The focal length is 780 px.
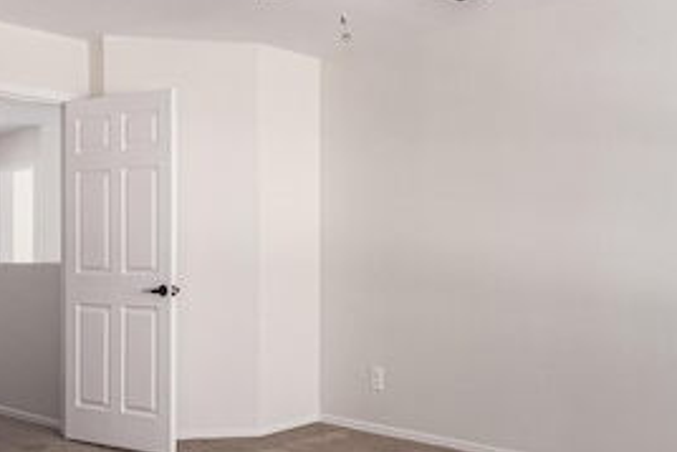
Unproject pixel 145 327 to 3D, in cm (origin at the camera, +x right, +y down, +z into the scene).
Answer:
(-101, 55, 454)

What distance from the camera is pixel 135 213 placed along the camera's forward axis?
4.61 metres

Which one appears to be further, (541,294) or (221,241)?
(221,241)

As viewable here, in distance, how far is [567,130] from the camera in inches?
147

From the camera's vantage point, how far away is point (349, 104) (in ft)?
16.2

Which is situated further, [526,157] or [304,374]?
[304,374]

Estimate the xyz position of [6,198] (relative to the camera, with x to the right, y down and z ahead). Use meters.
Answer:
(-3.29, -0.28, 8.80)

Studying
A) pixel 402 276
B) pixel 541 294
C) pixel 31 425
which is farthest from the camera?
pixel 31 425

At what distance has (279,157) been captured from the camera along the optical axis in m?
4.92

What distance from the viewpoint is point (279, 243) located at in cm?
490

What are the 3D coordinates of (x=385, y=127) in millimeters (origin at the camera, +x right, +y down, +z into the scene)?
(300, -591, 4705)

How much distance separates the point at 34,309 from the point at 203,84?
2047mm

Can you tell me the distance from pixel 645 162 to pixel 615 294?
2.10ft

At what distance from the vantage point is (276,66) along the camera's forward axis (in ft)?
16.1

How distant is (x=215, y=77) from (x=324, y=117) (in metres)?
0.70

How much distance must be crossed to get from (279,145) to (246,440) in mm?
1750

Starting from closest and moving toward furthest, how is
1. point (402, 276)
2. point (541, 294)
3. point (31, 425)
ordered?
1. point (541, 294)
2. point (402, 276)
3. point (31, 425)

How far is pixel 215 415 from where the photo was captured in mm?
4771

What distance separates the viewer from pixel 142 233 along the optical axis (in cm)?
457

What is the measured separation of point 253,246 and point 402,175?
3.22ft

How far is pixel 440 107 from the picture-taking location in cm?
437

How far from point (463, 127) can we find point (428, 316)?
3.57ft
